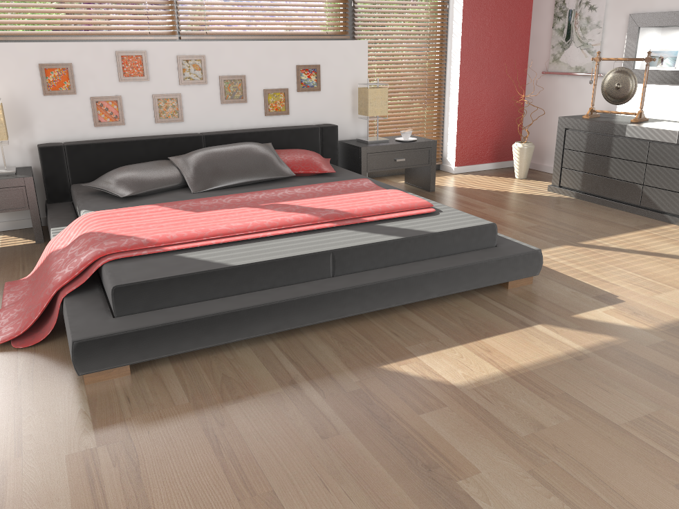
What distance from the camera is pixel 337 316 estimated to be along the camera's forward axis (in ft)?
8.58

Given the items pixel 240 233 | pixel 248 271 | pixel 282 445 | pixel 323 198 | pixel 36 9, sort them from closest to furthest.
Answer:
pixel 282 445 → pixel 248 271 → pixel 240 233 → pixel 323 198 → pixel 36 9

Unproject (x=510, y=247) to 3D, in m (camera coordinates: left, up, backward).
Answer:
(-0.86, 0.04, -3.09)

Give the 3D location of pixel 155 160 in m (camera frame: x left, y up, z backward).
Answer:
(1.29, 0.66, -4.30)

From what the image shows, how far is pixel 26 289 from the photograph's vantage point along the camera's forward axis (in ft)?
9.92

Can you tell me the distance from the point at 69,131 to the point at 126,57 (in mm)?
634

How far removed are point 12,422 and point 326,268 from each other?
1.32m

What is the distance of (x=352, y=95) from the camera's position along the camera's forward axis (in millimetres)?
5031

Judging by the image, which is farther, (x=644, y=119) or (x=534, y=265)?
(x=644, y=119)

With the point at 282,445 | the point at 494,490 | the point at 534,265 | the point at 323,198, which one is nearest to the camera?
the point at 494,490

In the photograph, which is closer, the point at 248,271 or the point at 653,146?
the point at 248,271

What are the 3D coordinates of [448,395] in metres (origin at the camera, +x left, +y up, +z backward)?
(-0.38, -0.49, -2.13)

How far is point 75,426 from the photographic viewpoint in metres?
1.98

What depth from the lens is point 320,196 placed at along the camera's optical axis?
3.54 metres

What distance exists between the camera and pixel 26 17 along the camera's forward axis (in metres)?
4.11

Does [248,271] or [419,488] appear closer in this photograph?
[419,488]

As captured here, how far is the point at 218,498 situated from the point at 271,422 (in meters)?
0.37

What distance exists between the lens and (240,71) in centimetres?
457

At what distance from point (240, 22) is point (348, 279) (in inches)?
115

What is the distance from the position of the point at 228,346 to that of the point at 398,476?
102 cm

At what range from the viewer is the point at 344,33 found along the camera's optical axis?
514 centimetres

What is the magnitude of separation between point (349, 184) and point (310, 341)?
59.0 inches

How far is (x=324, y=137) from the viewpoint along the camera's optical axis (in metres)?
4.83
